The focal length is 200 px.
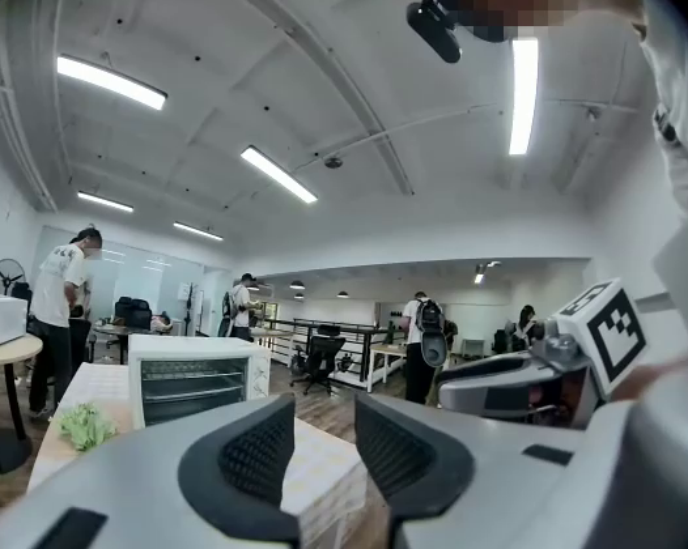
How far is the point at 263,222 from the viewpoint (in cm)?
519.3

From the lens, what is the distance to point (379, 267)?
12.024 feet

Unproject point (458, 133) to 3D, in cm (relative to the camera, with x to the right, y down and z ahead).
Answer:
(147.8, -184.0, 215.6)

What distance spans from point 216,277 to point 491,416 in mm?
6333

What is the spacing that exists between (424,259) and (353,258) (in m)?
1.296

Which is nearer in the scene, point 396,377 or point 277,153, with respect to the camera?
point 277,153

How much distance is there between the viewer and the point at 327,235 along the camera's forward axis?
4201mm

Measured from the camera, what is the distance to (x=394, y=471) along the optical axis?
0.200 ft

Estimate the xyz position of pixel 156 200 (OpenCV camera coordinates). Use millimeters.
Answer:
(-4634, -2041, 3681)

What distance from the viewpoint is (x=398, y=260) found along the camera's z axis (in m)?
3.329

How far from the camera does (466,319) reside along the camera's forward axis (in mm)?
5572

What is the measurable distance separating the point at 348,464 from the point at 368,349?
3.032 meters

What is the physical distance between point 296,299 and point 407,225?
3.795m

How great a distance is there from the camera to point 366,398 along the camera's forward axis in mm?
100

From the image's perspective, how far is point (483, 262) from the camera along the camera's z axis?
9.034 ft

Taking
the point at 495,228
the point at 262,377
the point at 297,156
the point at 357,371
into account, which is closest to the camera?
the point at 262,377

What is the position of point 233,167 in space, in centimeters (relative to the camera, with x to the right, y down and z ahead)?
(-200.8, -205.4, 321.0)

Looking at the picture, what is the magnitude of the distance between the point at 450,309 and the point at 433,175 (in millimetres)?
4435

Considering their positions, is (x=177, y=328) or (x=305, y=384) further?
(x=177, y=328)

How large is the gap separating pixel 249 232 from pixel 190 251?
1823 mm

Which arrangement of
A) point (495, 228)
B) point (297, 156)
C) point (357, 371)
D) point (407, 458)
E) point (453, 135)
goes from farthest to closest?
point (357, 371) → point (297, 156) → point (495, 228) → point (453, 135) → point (407, 458)

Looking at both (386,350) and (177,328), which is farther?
(177,328)

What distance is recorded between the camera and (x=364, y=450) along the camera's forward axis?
85 millimetres
